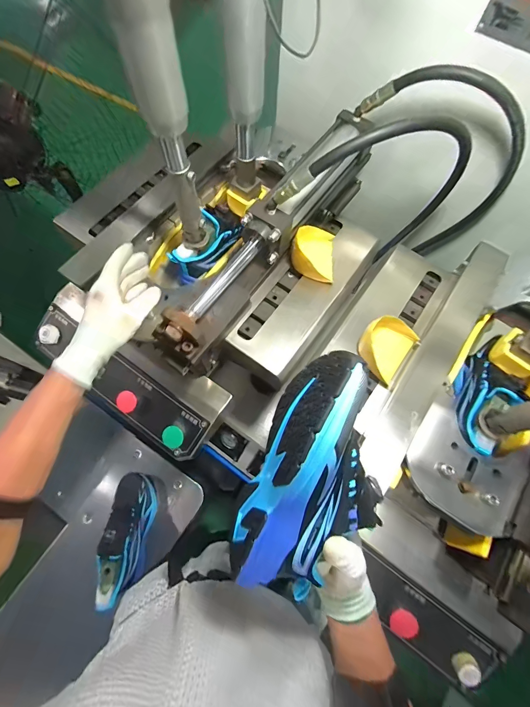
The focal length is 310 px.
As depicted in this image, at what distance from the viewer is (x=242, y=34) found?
391 millimetres

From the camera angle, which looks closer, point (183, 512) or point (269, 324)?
point (269, 324)

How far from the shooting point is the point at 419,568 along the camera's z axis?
50.6 cm

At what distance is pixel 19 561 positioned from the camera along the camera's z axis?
72.2cm

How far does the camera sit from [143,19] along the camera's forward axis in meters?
0.28

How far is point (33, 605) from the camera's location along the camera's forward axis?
0.69 m

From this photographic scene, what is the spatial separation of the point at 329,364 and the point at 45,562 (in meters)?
0.86

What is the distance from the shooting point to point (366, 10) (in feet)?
1.73

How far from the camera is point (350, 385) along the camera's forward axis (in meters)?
0.25

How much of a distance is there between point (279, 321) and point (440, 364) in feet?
0.87

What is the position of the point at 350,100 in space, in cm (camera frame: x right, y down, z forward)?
(16.9, -49.9, 61.7)

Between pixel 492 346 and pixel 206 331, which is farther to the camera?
pixel 492 346

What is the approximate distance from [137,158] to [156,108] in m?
0.38

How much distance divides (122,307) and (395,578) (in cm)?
57.7

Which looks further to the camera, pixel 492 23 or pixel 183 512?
pixel 183 512

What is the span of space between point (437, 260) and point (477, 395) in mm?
399

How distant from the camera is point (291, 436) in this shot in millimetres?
271

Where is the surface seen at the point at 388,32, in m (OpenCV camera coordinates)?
(0.213, -0.553, 0.539)

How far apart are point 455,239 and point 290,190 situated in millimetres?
496

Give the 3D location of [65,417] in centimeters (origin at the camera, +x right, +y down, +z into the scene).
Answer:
(-24.3, 7.7, 38.0)

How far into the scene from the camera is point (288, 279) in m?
0.59
